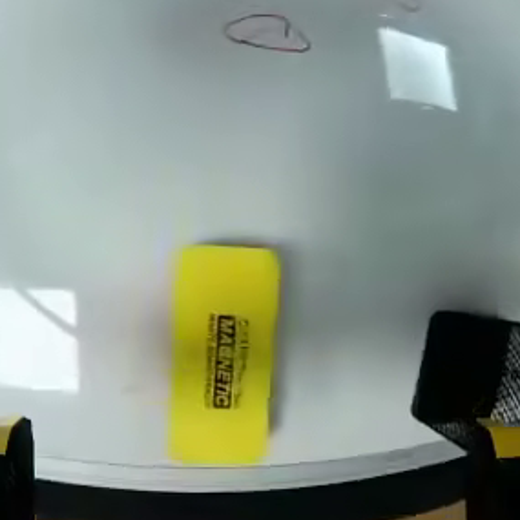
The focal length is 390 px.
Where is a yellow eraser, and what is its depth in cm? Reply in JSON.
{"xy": [227, 283], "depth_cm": 17.6}
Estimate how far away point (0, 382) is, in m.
0.18
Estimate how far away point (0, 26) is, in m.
0.18
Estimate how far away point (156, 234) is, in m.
0.20
